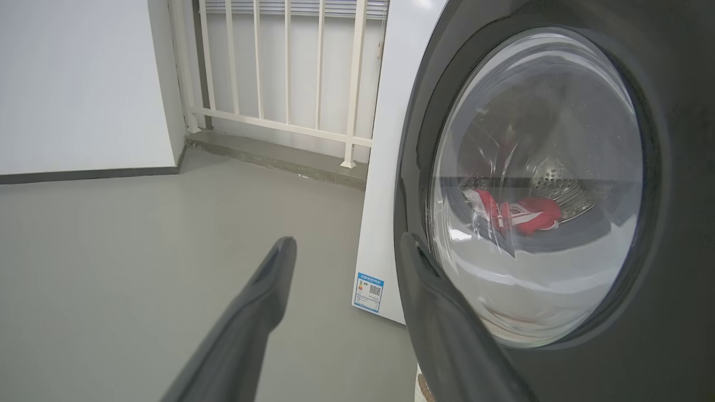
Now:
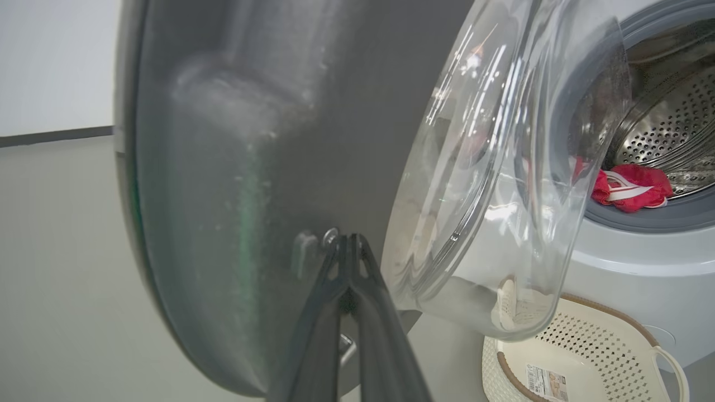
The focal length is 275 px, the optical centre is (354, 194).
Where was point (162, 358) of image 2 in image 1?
out of view
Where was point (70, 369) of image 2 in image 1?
out of view
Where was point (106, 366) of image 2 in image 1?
out of view
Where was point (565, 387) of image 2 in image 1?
out of view
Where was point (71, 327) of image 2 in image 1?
out of view
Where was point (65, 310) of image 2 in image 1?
out of view
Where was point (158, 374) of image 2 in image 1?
out of view
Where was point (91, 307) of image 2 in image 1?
out of view
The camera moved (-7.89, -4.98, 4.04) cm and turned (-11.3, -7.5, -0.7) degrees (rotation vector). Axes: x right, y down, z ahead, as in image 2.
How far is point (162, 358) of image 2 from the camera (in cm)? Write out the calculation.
In image 1: out of view, so can't triangulate
Estimated depth: about 43.8 cm
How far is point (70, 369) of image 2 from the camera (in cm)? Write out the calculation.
In image 1: out of view, so can't triangulate
Estimated depth: about 39.3 cm
